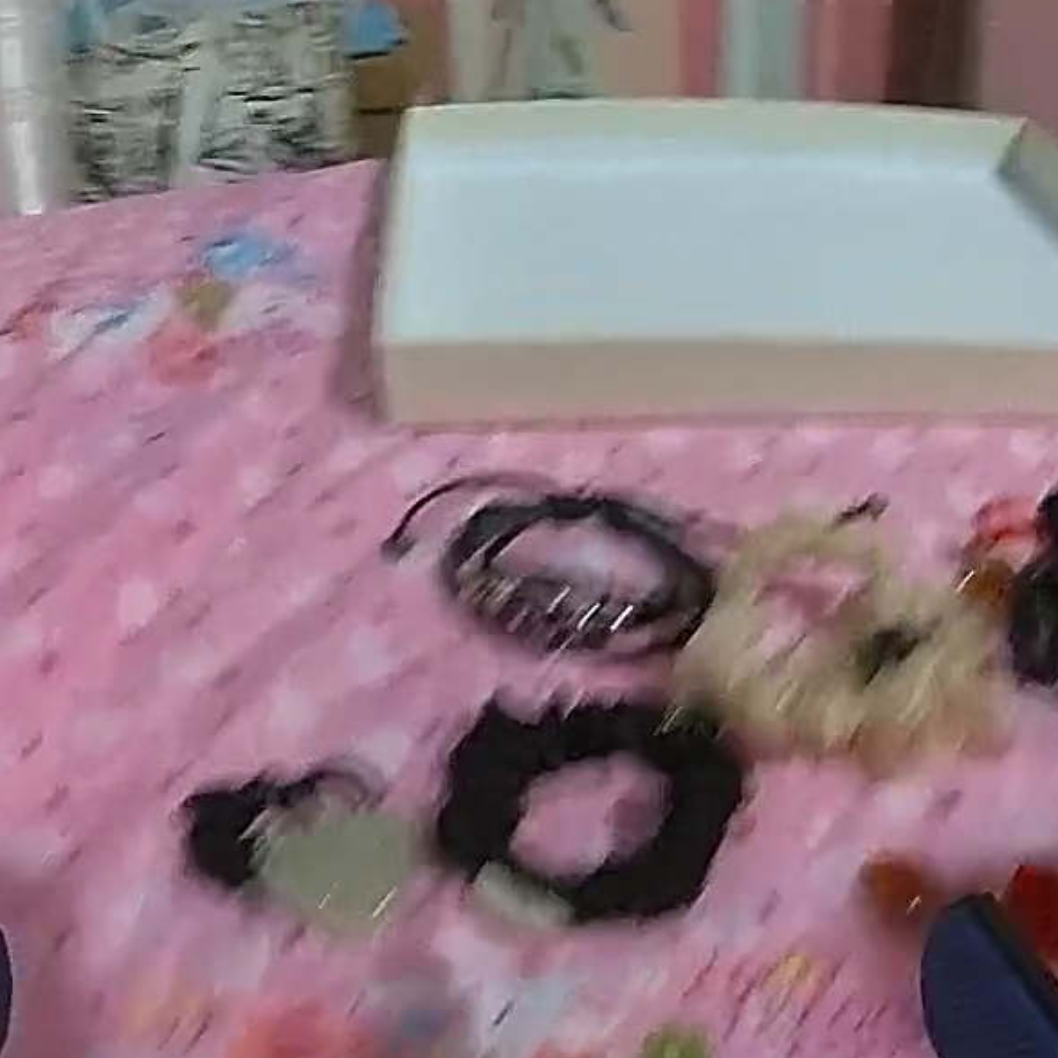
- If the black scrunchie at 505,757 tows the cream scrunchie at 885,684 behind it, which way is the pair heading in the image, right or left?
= left
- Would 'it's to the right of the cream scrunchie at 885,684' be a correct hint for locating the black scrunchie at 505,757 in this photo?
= no
